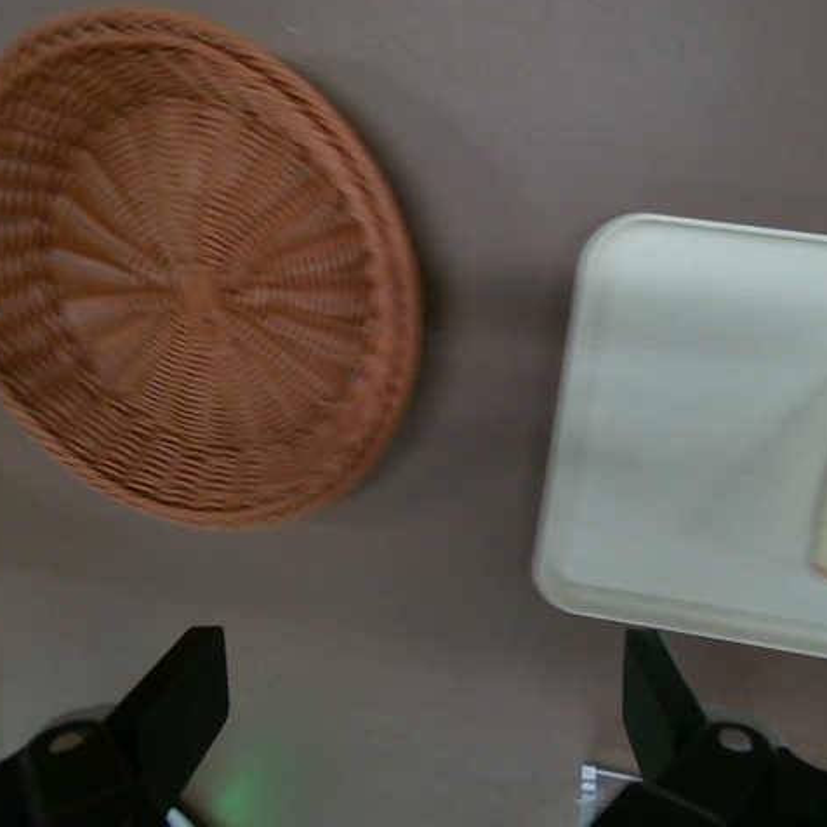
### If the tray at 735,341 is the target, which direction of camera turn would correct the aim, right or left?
Right.

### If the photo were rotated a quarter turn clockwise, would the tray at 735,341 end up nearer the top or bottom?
Bottom.

